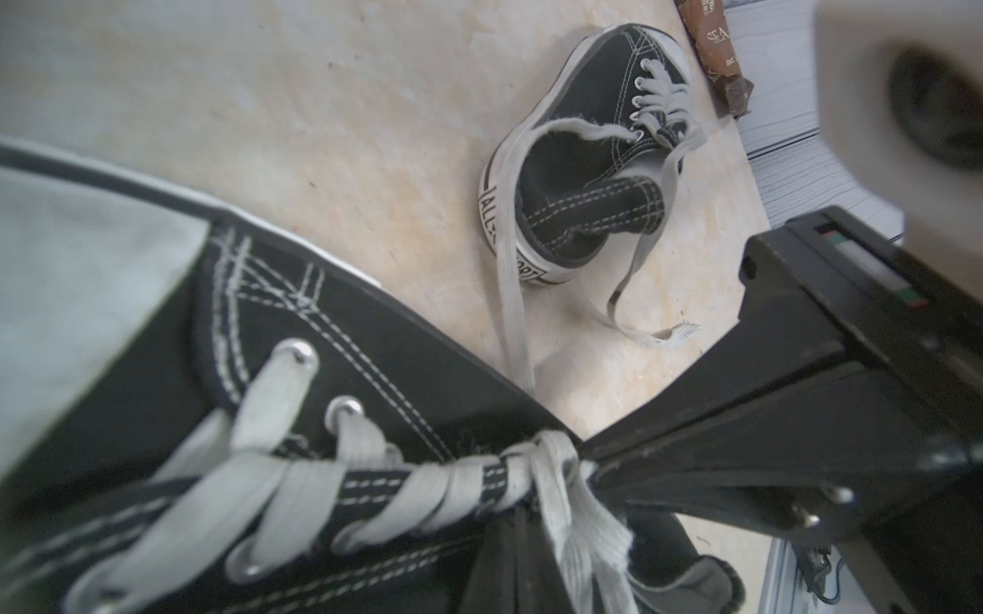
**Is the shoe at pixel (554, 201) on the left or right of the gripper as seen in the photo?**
For the shoe at pixel (554, 201), it's right.

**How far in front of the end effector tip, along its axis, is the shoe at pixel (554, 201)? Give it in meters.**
Something like 0.062 meters.

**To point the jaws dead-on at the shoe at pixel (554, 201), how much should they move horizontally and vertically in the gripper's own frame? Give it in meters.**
You'd move 0.018 meters right and 0.070 meters up.

